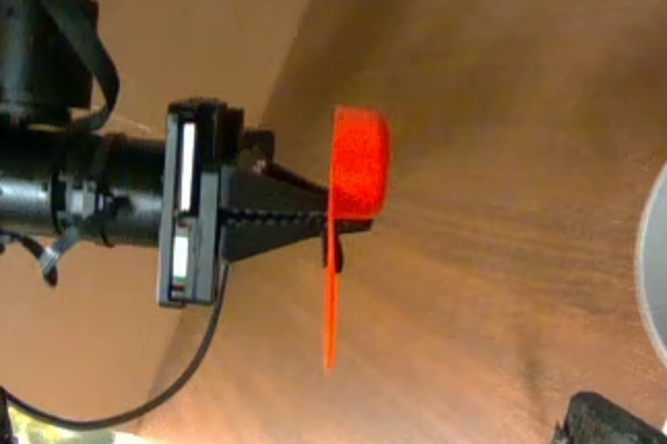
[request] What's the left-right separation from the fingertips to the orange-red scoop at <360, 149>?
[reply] right by 30 mm
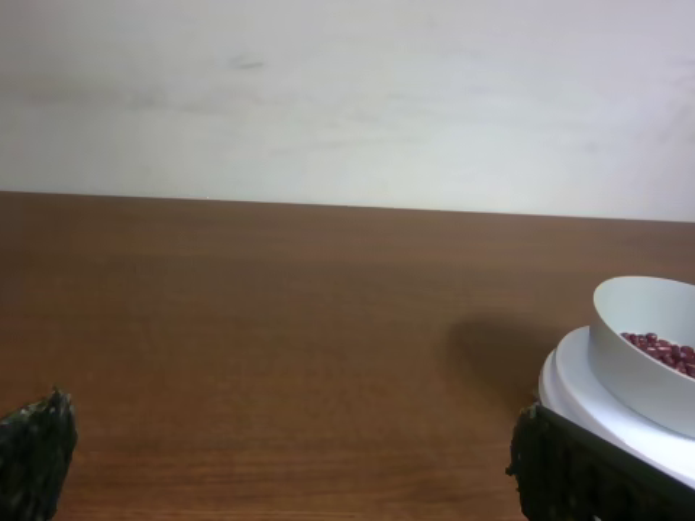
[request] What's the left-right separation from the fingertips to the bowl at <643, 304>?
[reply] right by 241 mm
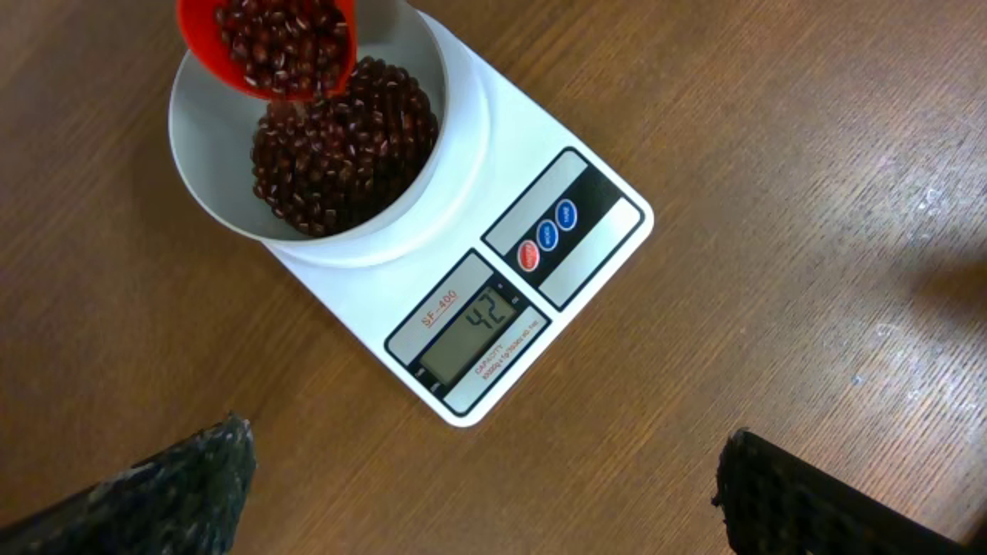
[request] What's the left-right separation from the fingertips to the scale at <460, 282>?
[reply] left by 17 mm
